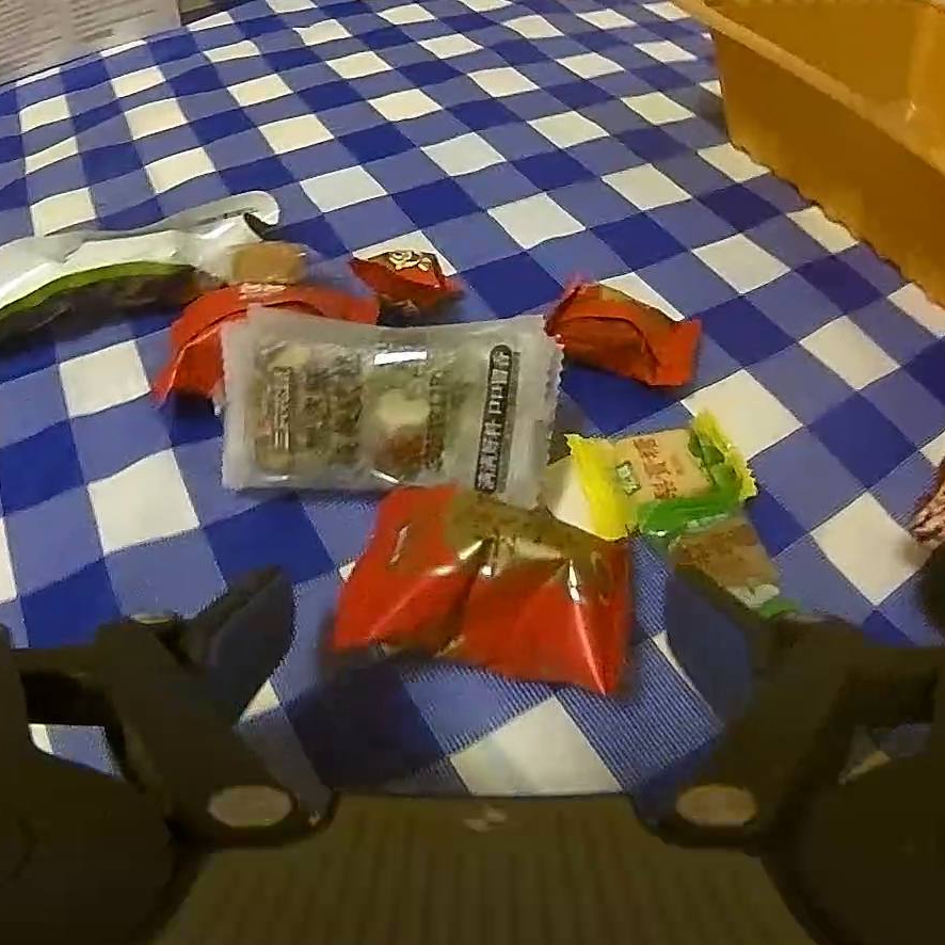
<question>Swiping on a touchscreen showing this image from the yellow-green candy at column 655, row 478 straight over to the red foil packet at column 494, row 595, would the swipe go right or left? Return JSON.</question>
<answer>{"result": "left"}</answer>
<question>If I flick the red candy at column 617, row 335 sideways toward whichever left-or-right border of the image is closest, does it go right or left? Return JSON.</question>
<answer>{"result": "right"}</answer>
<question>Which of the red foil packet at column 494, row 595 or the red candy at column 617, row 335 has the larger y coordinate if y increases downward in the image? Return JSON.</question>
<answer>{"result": "the red foil packet"}</answer>
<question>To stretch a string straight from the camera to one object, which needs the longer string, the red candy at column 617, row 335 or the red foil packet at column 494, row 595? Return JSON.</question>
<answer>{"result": "the red candy"}</answer>
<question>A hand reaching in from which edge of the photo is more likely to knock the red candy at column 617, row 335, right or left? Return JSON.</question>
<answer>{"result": "right"}</answer>
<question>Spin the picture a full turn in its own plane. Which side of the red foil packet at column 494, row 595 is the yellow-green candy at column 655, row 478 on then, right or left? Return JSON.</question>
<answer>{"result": "right"}</answer>
